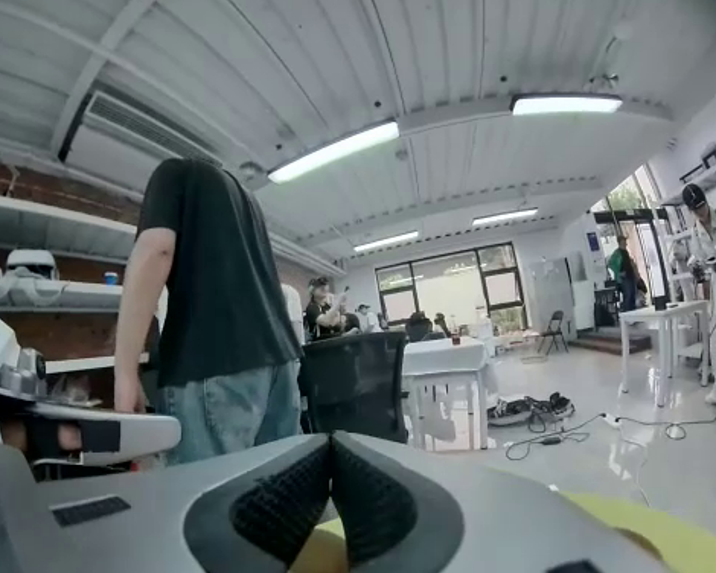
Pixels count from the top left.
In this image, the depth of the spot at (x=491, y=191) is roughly 361.0 cm.
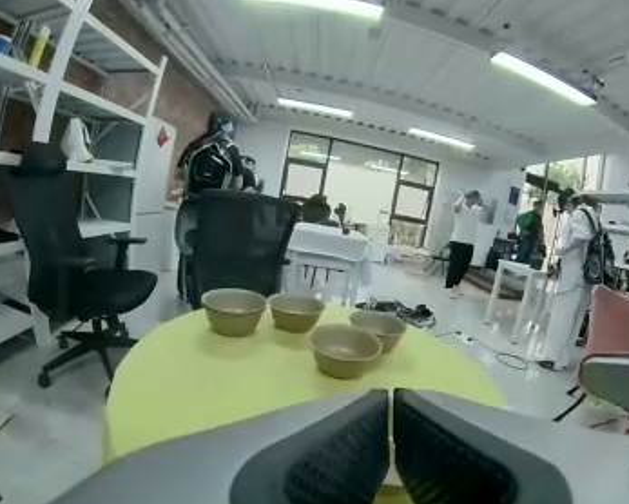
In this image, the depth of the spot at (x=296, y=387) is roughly 37.6 cm.
